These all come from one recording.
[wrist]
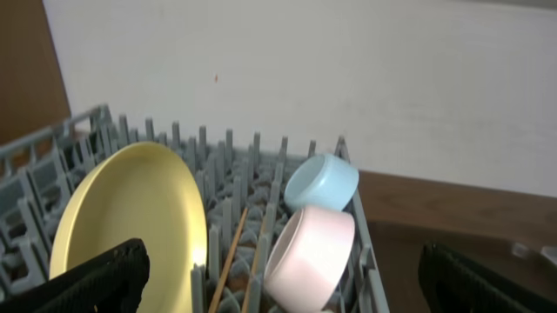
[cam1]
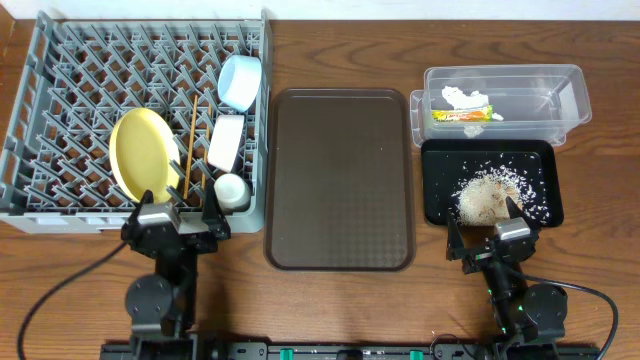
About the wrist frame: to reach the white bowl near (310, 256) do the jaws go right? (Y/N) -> Y
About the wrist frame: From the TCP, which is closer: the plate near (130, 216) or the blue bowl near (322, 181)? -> the plate
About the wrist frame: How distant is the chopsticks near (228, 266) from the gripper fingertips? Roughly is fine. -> 28 cm
